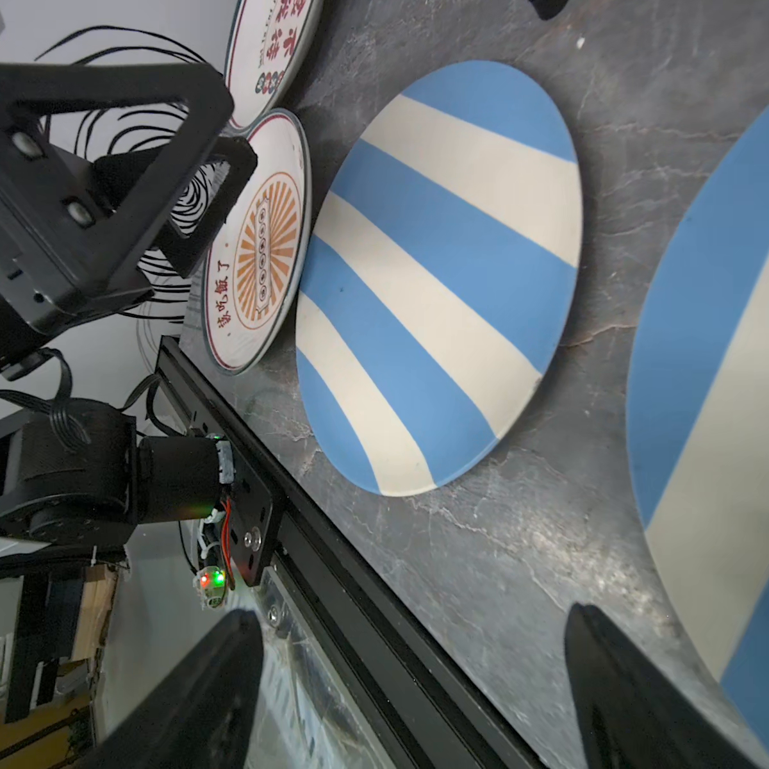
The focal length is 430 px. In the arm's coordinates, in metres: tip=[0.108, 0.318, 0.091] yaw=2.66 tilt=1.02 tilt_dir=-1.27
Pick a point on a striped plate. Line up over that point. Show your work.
Striped plate: at (445, 244)
Going straight down, the gripper lands at: (586, 568)
Offset right in the picture ≈ -0.060 m
Offset up in the picture ≈ 0.134 m
Picture right, in the arm's axes = (cos(yaw), sin(yaw)) = (cos(2.66), sin(2.66)) = (-0.886, 0.463)
Picture up, in the arm's axes = (-sin(yaw), cos(yaw)) = (-0.463, -0.886)
Move = offset right * picture right + offset up * picture up = -0.060 * (-0.886, 0.463) + 0.134 * (-0.463, -0.886) = (-0.009, -0.147) m
New position = tip + move = (0.108, 0.318) + (-0.009, -0.147) = (0.099, 0.171) m
Distance to move = sqrt((-0.009)^2 + (-0.147)^2) = 0.147 m
Already lined up (within 0.02 m)? 0.147 >= 0.02, so no
